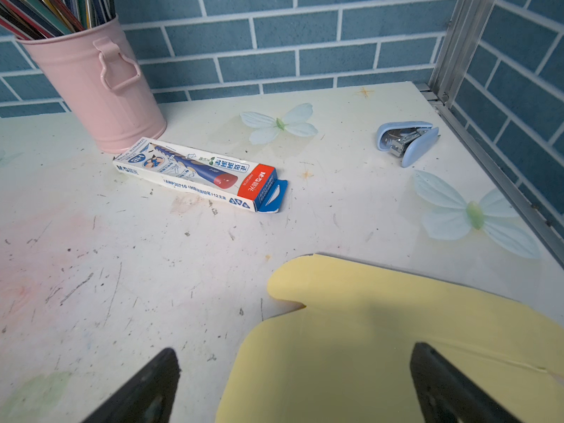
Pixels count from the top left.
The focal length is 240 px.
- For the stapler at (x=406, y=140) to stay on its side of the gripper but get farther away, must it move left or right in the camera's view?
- Right
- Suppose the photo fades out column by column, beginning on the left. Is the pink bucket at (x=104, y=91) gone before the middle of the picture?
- Yes
